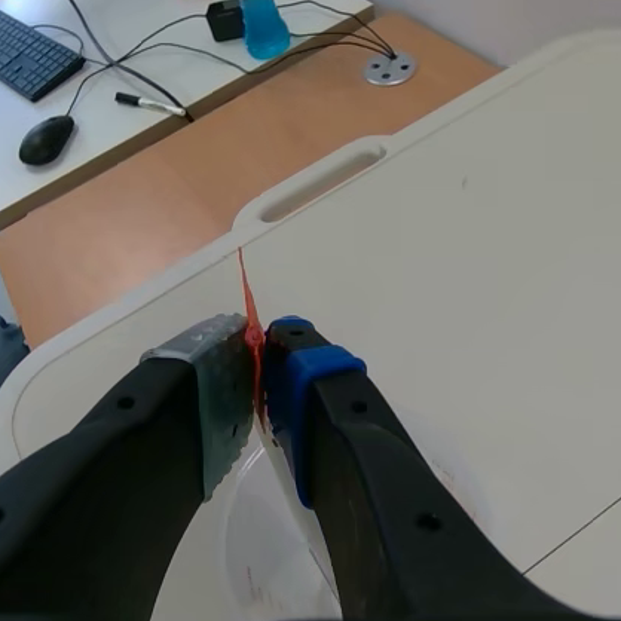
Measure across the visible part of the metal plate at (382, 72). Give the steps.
Physical size ≈ 7.2 cm
Edge pixels: (364, 69), (415, 69)
Size in the image = 415 - 364 = 51 px
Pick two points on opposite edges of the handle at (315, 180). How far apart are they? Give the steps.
Physical size ≈ 12.7 cm
Edge pixels: (234, 228), (388, 138)
Size in the image = sqrt((388 - 234)^2 + (228 - 138)^2) = 178 px
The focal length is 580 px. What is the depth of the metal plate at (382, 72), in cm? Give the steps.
Distance = focal length * physical size / size in the image = 580 * 7.2 / 51 = 81.9 cm
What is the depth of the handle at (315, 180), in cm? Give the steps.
Distance = focal length * physical size / size in the image = 580 * 12.7 / 178 = 41.4 cm
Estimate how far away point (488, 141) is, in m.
0.39
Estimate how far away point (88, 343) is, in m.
0.36
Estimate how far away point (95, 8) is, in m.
1.08
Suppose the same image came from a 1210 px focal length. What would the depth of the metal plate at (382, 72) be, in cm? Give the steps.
Distance = focal length * physical size / size in the image = 1210 * 7.2 / 51 = 170.8 cm
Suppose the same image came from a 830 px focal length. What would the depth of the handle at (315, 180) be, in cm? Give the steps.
Distance = focal length * physical size / size in the image = 830 * 12.7 / 178 = 59.2 cm
